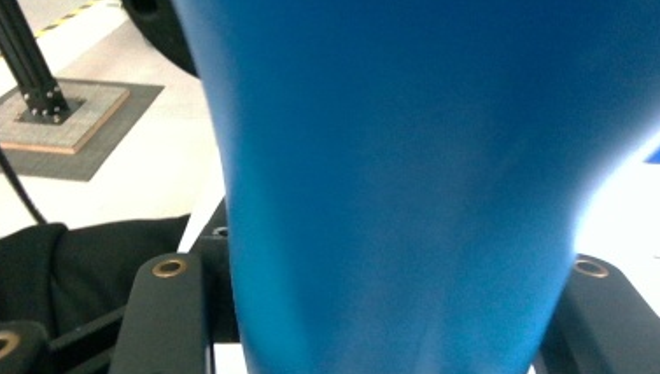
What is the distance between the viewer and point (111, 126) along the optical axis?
4.632 feet

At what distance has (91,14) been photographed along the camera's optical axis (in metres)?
2.268

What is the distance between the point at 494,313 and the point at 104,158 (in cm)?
146.5

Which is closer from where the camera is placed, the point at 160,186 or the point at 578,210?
the point at 578,210

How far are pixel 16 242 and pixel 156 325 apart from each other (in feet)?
0.985

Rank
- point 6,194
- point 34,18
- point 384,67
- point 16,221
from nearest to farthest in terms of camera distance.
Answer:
point 384,67, point 16,221, point 6,194, point 34,18

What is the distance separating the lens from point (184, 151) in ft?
4.343

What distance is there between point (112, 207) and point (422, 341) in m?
1.245

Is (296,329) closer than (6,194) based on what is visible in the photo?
Yes

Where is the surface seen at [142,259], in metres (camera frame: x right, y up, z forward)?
(-0.145, -0.056, 0.290)

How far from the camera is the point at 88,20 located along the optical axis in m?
2.202

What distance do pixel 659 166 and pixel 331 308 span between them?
309mm

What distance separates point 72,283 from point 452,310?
296 millimetres

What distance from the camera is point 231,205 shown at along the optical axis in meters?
0.056

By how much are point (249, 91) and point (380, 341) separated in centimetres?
4.4

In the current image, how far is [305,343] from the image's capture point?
0.064 meters

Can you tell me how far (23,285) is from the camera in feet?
0.840

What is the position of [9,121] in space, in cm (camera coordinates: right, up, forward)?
(-120.0, 24.6, 137.6)

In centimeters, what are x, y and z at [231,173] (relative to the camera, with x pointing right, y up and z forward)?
(-1.3, 0.2, 5.1)

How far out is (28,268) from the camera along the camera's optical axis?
0.264 m

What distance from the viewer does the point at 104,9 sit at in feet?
7.682

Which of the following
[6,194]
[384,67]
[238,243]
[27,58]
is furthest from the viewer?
[27,58]

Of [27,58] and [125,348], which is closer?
[125,348]
